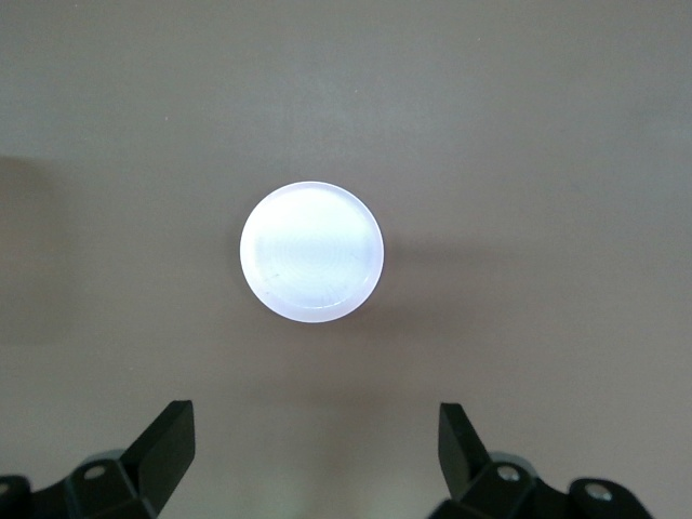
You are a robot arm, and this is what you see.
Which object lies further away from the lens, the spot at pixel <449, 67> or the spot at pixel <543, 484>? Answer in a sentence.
My answer is the spot at pixel <449, 67>.
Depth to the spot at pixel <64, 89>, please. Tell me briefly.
Roughly 51.9cm.
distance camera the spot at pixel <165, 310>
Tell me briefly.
Roughly 57.5cm from the viewpoint.
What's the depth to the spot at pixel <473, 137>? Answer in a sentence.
The depth is 52.5cm.
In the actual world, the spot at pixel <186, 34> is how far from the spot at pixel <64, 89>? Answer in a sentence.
I get 17.1cm.
